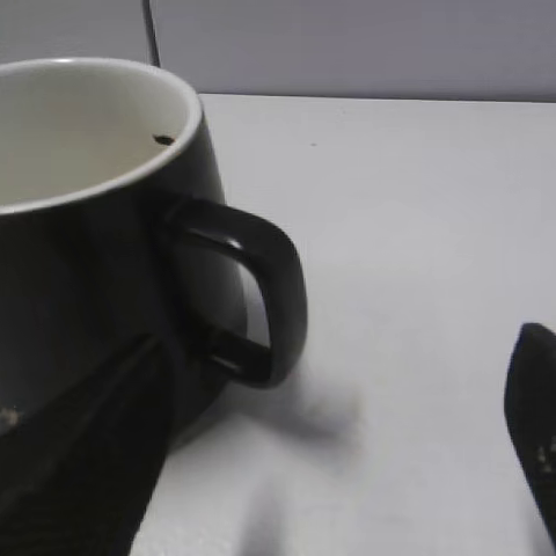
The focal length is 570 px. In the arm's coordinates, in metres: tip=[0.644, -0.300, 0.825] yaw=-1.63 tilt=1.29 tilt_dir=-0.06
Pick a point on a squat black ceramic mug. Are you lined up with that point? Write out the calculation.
Squat black ceramic mug: at (111, 242)
Spot straight below the gripper: (343, 495)
Error right in the image: about -0.048 m
Error up in the image: about 0.018 m
Image right, in the arm's axes = (cos(yaw), sin(yaw)) = (cos(-1.63), sin(-1.63)) = (-0.059, -0.998)
Image up, in the arm's axes = (-sin(yaw), cos(yaw)) = (0.998, -0.059)
Move = error right * image right + error up * image up = -0.048 * (-0.059, -0.998) + 0.018 * (0.998, -0.059) = (0.021, 0.047) m
Target = tip + move = (0.644, -0.300) + (0.021, 0.047) = (0.665, -0.253) m
Distance to move = sqrt(0.021^2 + 0.047^2) = 0.051 m
Lined up (within 0.02 m)? 0.051 >= 0.02, so no
